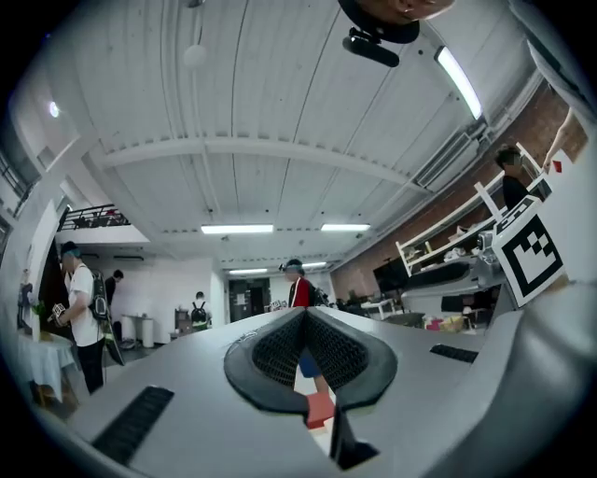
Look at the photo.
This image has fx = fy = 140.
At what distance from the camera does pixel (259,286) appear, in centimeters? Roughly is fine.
The depth is 534 cm.
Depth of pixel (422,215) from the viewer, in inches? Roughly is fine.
Pixel (422,215) sits about 113 in away.
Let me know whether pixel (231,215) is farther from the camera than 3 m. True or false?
false
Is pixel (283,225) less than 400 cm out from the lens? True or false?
true
